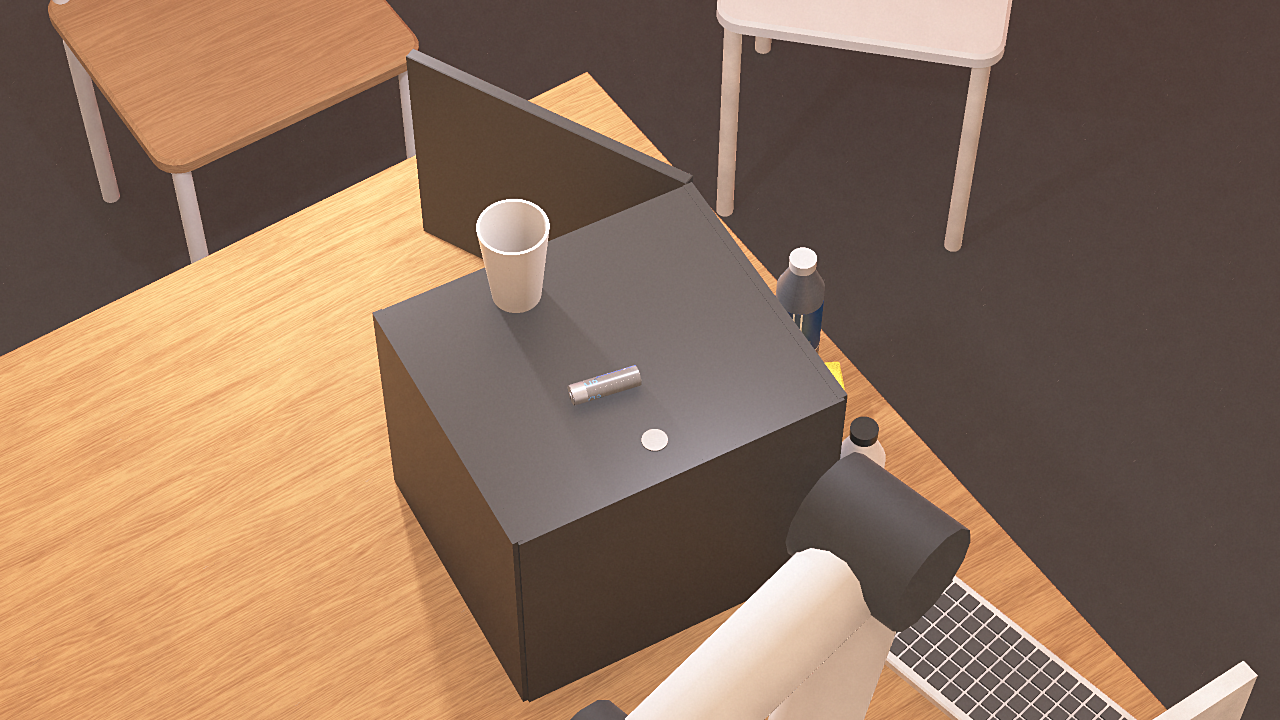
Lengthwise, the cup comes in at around 0.11 metres.
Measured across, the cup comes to 0.06 metres.
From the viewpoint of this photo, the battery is 2.44 metres away.
